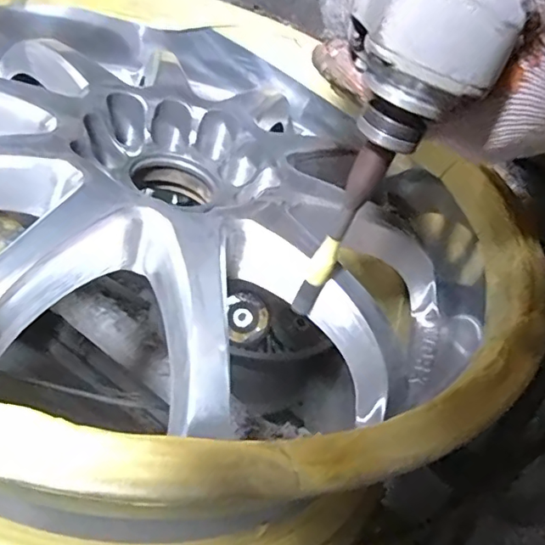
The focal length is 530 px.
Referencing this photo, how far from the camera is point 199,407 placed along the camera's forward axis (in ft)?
0.794

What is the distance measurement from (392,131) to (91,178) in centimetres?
16.6

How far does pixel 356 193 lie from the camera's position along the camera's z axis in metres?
0.263

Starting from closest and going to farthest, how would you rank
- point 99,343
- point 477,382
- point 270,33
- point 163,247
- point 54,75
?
1. point 477,382
2. point 163,247
3. point 54,75
4. point 99,343
5. point 270,33

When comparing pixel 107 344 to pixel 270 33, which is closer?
pixel 107 344

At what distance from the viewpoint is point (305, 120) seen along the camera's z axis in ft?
1.779

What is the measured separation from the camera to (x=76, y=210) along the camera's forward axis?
27.9cm

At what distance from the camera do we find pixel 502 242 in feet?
1.194

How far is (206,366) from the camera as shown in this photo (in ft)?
0.811

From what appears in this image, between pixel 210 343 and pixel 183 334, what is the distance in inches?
0.58

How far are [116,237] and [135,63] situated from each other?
300 mm

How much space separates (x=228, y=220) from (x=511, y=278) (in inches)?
7.09

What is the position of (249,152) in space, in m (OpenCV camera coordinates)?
(-0.018, -0.088, 0.397)

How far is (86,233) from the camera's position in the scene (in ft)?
0.896

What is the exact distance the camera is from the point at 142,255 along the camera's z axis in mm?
300

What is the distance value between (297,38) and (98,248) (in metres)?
0.334

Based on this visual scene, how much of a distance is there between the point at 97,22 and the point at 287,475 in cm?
47.6

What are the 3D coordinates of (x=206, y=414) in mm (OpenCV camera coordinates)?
(-31, 66, 242)

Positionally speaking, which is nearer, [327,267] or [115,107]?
[327,267]

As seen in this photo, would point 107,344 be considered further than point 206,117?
Yes

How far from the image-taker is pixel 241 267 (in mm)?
322

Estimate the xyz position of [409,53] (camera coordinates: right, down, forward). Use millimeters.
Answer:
(52, -84, 209)

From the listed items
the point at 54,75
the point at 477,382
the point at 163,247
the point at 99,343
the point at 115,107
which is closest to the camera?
the point at 477,382
